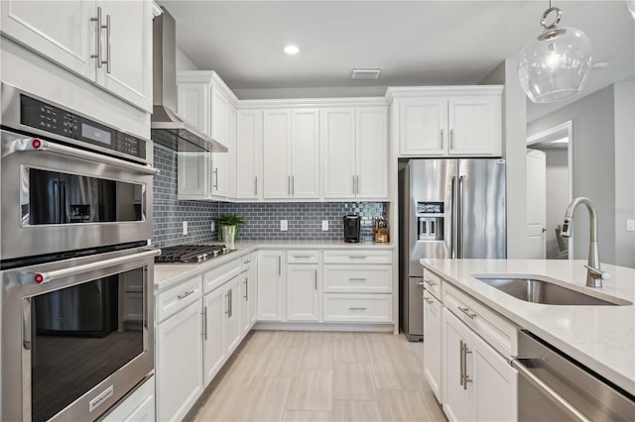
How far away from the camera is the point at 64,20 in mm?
1011

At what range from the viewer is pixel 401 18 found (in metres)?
2.77

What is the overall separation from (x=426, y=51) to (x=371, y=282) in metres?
2.32

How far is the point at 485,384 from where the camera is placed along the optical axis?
1.43 metres

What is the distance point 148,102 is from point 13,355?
1.02m

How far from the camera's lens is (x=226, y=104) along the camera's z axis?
142 inches

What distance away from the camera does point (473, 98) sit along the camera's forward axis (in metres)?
3.61

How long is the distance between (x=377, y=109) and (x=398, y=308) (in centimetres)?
215

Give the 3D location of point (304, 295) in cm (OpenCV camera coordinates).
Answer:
(-14, 88, 366)

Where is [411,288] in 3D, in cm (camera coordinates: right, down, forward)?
(92, 77, 347)

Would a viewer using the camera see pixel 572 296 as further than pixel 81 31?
Yes

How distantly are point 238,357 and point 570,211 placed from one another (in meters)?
2.65

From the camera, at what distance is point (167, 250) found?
8.97 feet

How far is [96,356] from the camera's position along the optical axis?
3.84ft

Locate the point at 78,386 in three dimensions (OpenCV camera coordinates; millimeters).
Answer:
(-735, 542, 1086)

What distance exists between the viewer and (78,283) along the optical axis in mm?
1066

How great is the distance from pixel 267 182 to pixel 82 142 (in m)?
2.89

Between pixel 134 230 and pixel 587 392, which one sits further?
pixel 134 230

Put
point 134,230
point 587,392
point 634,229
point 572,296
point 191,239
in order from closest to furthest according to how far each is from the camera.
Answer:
point 587,392 < point 134,230 < point 572,296 < point 191,239 < point 634,229

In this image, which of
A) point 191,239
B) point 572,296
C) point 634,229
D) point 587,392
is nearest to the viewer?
point 587,392

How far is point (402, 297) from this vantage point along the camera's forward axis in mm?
3738

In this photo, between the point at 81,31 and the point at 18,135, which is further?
the point at 81,31

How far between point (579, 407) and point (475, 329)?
656 millimetres
